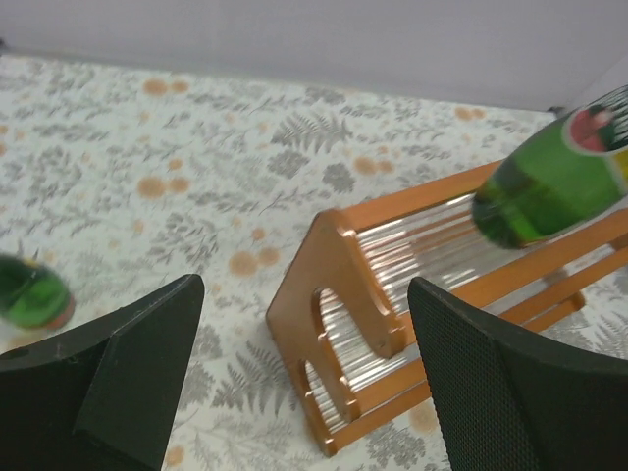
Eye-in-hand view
Q1. What's the spacing between the jaw tips and the green bottle seen at (x=565, y=176)? In millimeters, please. A rough figure will do. Digits only.
A1. 187

